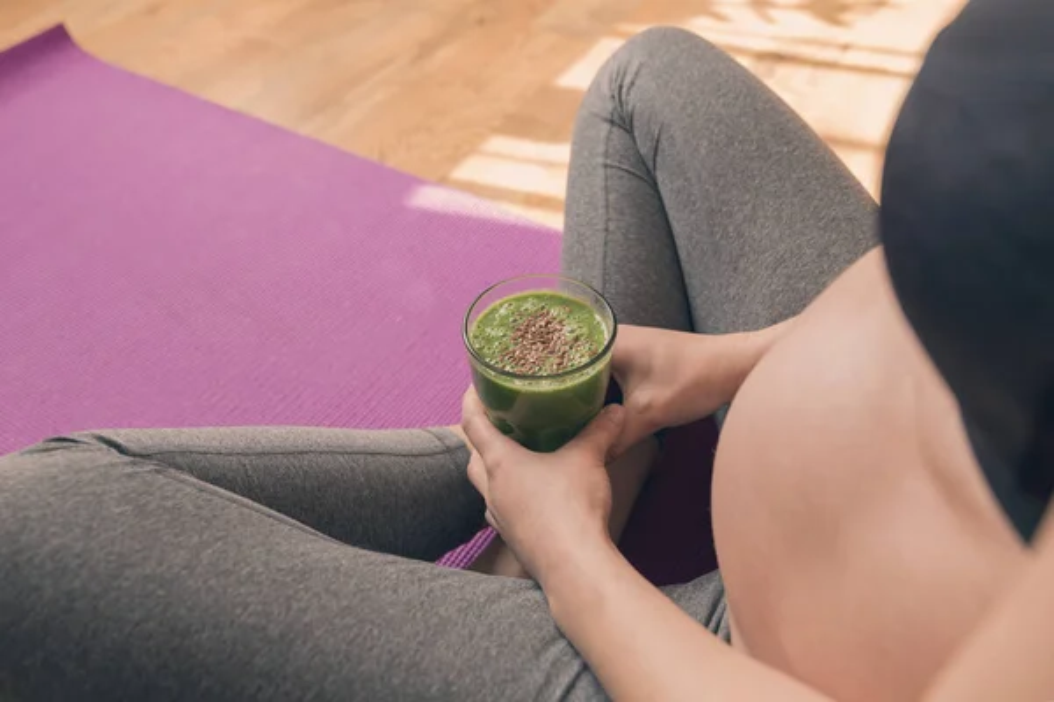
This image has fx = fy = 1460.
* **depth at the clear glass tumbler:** 739 millimetres
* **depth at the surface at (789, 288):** 834 millimetres
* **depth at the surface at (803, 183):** 859 millimetres
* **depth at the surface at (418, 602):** 687 millimetres
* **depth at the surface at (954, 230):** 595 millimetres
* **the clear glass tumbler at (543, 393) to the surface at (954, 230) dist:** 231 millimetres
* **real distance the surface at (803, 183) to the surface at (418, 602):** 349 millimetres
